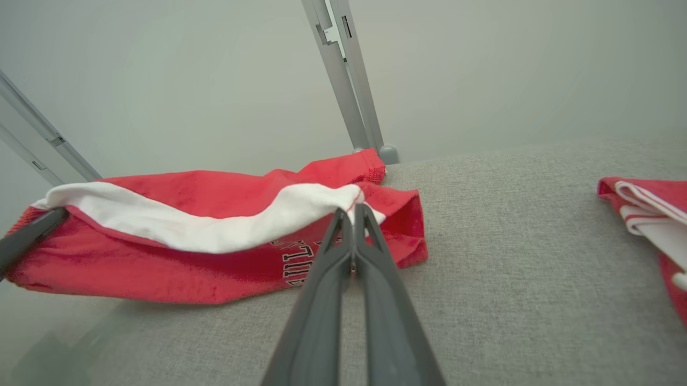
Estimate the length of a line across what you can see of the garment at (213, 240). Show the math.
Real size ≈ 10.4 cm
Opposite edges: (206, 171), (221, 303)
Size in the image = sqrt((221 - 206)^2 + (303 - 171)^2) = 133 px
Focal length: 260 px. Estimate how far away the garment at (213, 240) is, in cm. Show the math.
Distance from the camera = focal length * real size / size in the image = 260 * 10.4 / 133 = 20.3 cm
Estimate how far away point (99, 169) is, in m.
0.951
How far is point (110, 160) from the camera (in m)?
0.899
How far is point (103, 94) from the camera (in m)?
0.708
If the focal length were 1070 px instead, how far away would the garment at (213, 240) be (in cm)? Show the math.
Distance from the camera = focal length * real size / size in the image = 1070 * 10.4 / 133 = 83.7 cm
